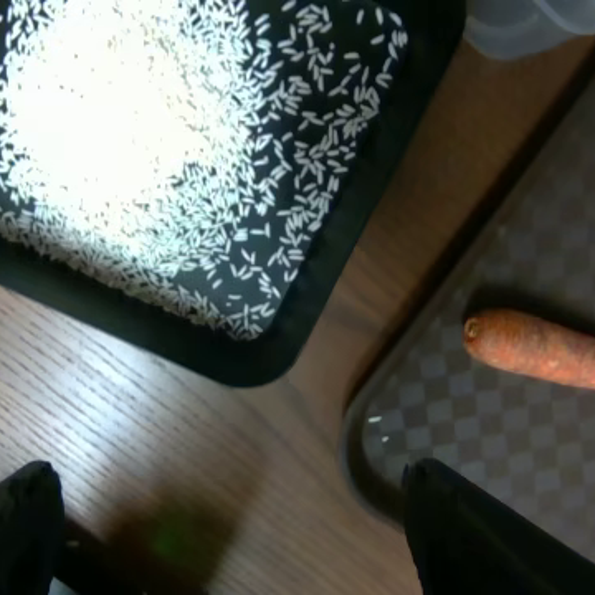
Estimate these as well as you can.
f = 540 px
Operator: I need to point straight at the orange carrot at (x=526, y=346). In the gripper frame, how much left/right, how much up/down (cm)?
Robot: 13.3 cm to the right and 5.1 cm down
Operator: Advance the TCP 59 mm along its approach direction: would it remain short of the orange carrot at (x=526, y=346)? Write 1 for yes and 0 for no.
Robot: 1
